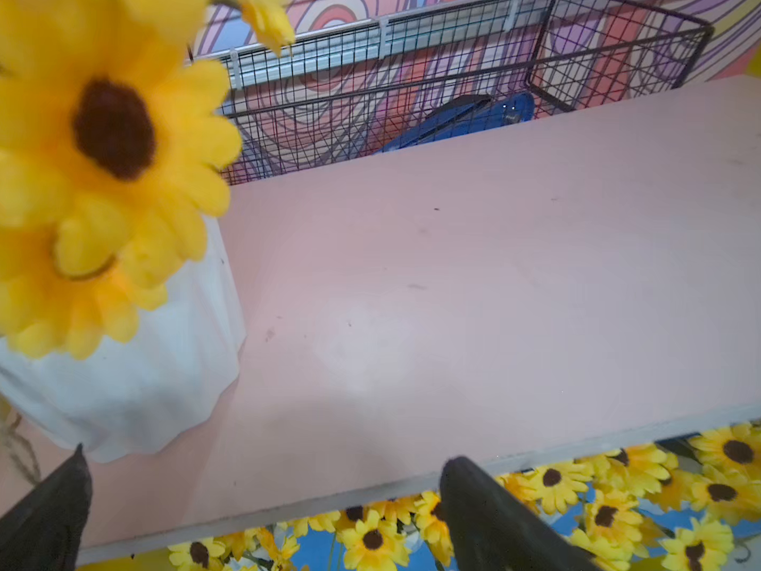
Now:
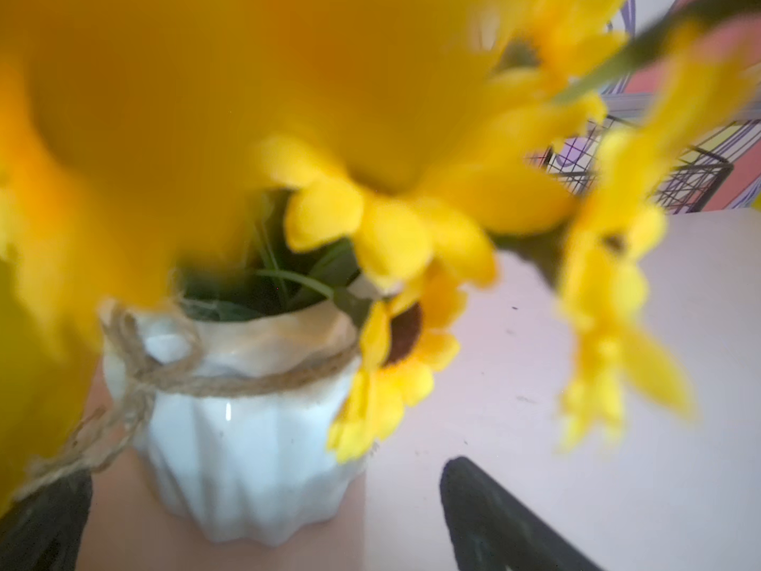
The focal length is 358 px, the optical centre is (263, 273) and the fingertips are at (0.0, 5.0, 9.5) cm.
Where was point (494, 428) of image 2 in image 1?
[378, 312]
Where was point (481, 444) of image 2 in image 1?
[368, 326]
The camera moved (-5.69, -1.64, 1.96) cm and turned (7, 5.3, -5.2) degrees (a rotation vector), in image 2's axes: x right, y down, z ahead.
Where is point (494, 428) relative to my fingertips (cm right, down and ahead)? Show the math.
Same point in image 1: (378, 312)
Lens distortion: small
With the camera's turn undone = (378, 312) rotated by (-7, -5.3, 5.2) degrees = (339, 364)
Parallax in x = 339 - 494 = -155 px
Pixels from centre = 339 - 263 = 76 px
Depth = (focal length * move right - pixels from centre * move ahead) / parallax = (358 * (-5.69) - 76 * 1.96) / (-155) = (-2037.02 - 148.96) / (-155) = -2185.98 / (-155) = 14.1 cm
Right of the camera: about 9.1 cm
Down from the camera: about 5.7 cm
From the fingertips = (right, down, depth) - fingertips = (9.1, 5.7, 14.1) - (0.0, 5.0, 9.5) = (9.1, 0.7, 4.6) cm
Between the fingers? no
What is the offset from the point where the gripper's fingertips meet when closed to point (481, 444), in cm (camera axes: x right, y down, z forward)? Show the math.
Same point in image 1: (368, 326)
Lens distortion: small
With the camera's turn undone = (368, 326) rotated by (-7, -5.3, 5.2) degrees = (328, 378)
Parallax in x = 328 - 481 = -153 px
Pixels from centre = 328 - 263 = 65 px
Depth = (focal length * move right - pixels from centre * move ahead) / parallax = (358 * (-5.69) - 65 * 1.96) / (-153) = (-2037.02 - 127.4) / (-153) = -2164.42 / (-153) = 14.1 cm
Right of the camera: about 8.6 cm
Down from the camera: about 6.4 cm
From the fingertips = (right, down, depth) - fingertips = (8.6, 6.4, 14.1) - (0.0, 5.0, 9.5) = (8.6, 1.4, 4.6) cm
Between the fingers? no
